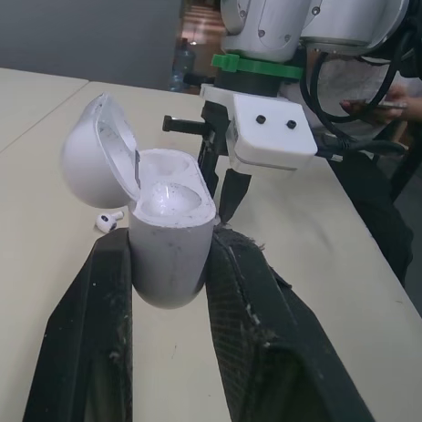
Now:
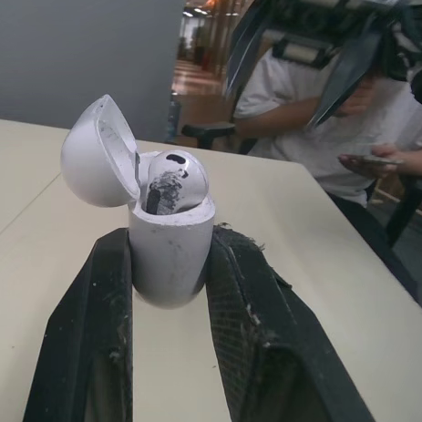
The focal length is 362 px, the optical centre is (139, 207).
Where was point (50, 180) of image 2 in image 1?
[32, 124]
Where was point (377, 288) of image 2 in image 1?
[341, 226]
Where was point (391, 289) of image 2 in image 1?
[355, 227]
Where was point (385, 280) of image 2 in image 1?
[352, 219]
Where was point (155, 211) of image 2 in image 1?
moved
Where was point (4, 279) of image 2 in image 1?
out of view
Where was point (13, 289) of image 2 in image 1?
out of view
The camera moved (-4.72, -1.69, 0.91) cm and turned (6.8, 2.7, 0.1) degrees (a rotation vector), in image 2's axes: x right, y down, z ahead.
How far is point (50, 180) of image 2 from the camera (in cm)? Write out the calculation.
Match in image 1: (32, 124)
Lens distortion: small
Without the rotation = (32, 124) rotated by (-6.8, -2.7, -0.1) degrees = (15, 168)
Shift in x = 15 - 50 = -35 px
Pixels from centre = 15 - 139 = -124 px
Depth = (focal length × move right - pixels from centre × move ahead) / shift = (362 × (-4.72) - (-124) × 0.91) / (-35) = (-1708.64 - (-112.84)) / (-35) = -1595.8 / (-35) = 45.6 cm
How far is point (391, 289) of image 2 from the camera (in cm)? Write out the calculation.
Match in image 1: (355, 227)
Lens distortion: small
Without the rotation = (355, 227) rotated by (-6.8, -2.7, -0.1) degrees = (335, 269)
Shift in x = 335 - 391 = -56 px
Pixels from centre = 335 - 139 = 196 px
Depth = (focal length × move right - pixels from centre × move ahead) / shift = (362 × (-4.72) - 196 × 0.91) / (-56) = (-1708.64 - 178.36) / (-56) = -1887 / (-56) = 33.7 cm
